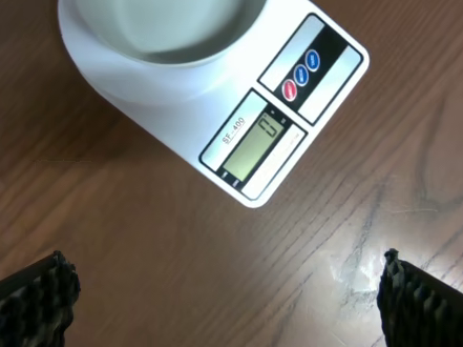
The display at 260,138: nearer than 8 cm to the end effector's fingertips?
1. Yes
2. No
Answer:
2.
am I lined up on the scale at 236,110 to within 2 cm
1. Yes
2. No
Answer:
1.
What's the remaining forward stroke to the scale at 236,110?
1. 8.1 cm
2. 36.9 cm
3. 17.3 cm
Answer:
3.
